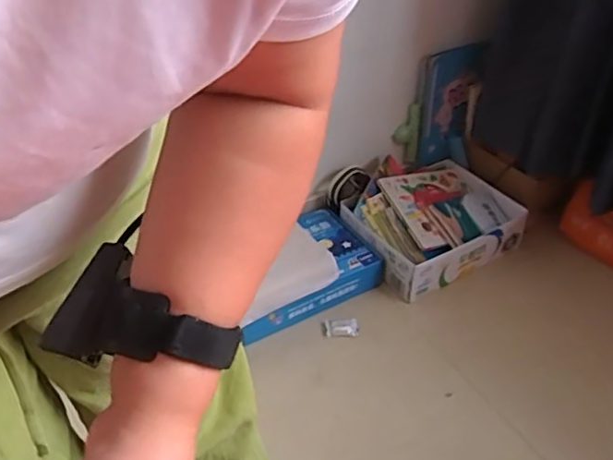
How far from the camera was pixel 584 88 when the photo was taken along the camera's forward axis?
3.813 ft

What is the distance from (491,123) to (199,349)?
1.27 m

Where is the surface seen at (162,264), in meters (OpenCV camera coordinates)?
(-0.076, 0.018, 0.315)

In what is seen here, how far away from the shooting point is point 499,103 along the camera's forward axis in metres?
1.38

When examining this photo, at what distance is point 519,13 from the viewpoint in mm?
1227

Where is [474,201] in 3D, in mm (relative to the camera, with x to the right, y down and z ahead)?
(404, -67, 1396)

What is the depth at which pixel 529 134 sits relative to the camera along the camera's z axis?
133.1 cm

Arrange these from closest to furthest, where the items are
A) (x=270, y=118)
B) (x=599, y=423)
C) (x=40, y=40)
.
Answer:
(x=40, y=40), (x=270, y=118), (x=599, y=423)

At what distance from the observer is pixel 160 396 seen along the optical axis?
29.8 centimetres

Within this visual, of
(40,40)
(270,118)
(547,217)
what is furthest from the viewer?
(547,217)

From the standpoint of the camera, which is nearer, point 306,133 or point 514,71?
point 306,133

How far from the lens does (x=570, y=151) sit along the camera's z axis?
4.126 feet

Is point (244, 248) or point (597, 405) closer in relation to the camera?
point (244, 248)

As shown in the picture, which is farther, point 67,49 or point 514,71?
point 514,71

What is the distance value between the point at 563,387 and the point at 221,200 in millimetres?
1043

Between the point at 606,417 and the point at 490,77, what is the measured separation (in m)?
0.78

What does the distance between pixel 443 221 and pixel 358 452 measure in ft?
1.81

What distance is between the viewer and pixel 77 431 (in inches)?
24.34

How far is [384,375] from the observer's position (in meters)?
1.11

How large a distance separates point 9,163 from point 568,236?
55.60 inches

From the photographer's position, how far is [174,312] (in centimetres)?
30.5

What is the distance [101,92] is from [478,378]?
41.00 inches

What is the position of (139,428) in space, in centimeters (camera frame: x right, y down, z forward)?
(-8.2, 9.8, 29.5)
